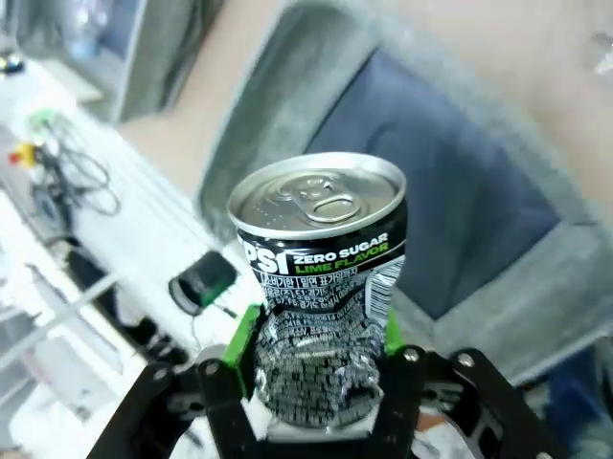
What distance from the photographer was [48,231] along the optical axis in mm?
805

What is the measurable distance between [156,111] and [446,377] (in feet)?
1.167

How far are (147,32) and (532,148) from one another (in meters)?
0.309

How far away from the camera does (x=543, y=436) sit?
62 millimetres

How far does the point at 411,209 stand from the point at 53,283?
3.101ft

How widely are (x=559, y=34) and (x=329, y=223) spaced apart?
0.248 metres

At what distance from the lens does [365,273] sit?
10.9cm

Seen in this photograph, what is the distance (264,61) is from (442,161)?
0.155 m

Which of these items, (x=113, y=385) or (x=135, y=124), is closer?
(x=135, y=124)

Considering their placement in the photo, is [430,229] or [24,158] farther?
[24,158]

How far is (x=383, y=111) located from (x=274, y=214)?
187 millimetres

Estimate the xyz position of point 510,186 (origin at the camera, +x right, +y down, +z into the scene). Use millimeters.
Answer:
(157, -39, 241)

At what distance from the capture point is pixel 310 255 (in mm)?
104

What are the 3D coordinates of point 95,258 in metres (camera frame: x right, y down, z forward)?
(-0.571, 0.060, 0.795)

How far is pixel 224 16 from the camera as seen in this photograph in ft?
0.891

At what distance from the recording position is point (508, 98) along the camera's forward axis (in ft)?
0.723

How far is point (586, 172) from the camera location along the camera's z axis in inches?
8.32

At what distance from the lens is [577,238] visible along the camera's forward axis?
230mm

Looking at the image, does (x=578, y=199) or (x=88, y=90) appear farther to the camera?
(x=88, y=90)

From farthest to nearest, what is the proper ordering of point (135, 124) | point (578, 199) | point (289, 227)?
point (135, 124) > point (578, 199) > point (289, 227)

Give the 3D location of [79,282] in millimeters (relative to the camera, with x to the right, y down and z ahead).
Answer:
(-626, 126, 790)

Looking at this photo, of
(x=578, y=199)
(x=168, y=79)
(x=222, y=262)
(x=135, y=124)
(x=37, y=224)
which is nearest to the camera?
(x=578, y=199)

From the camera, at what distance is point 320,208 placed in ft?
0.359
